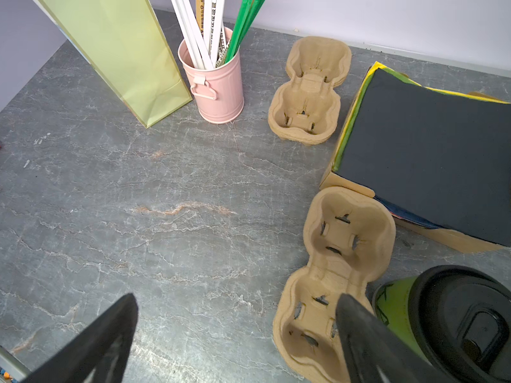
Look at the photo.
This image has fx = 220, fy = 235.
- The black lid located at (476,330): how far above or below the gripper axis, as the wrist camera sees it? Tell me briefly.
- 86mm down relative to the gripper axis.
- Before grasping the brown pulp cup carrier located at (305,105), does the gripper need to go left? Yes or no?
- no
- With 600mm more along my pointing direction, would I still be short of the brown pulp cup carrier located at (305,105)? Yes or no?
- no
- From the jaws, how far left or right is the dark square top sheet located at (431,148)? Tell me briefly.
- From here, 277mm to the right.
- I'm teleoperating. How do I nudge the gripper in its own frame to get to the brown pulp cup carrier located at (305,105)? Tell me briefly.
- Move the gripper 127mm to the right, 33mm up and 331mm forward.
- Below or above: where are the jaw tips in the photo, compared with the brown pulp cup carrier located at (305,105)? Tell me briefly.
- The jaw tips appear below the brown pulp cup carrier located at (305,105) in the photo.
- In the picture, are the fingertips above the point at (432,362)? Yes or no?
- Yes.
